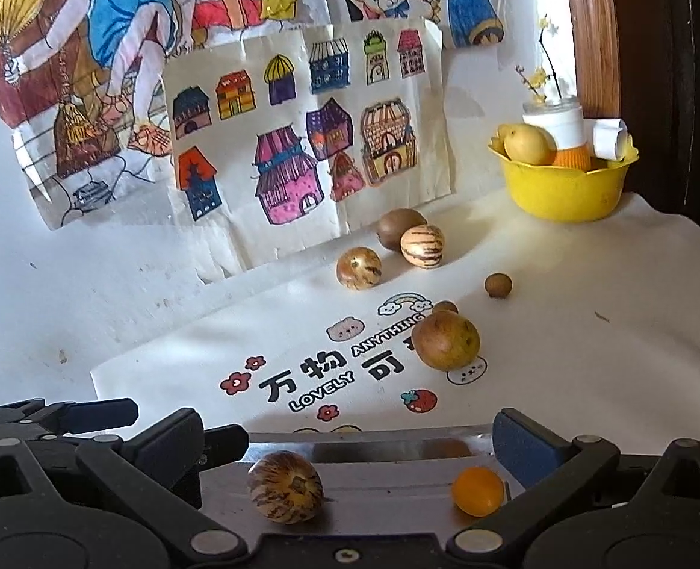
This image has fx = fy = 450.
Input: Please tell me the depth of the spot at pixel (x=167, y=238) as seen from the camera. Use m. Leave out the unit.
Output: 0.477
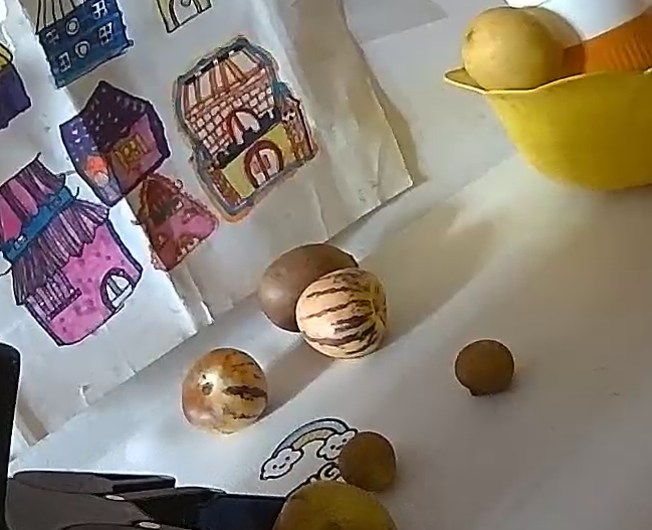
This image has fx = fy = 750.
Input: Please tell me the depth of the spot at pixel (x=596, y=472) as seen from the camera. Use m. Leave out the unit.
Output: 0.286
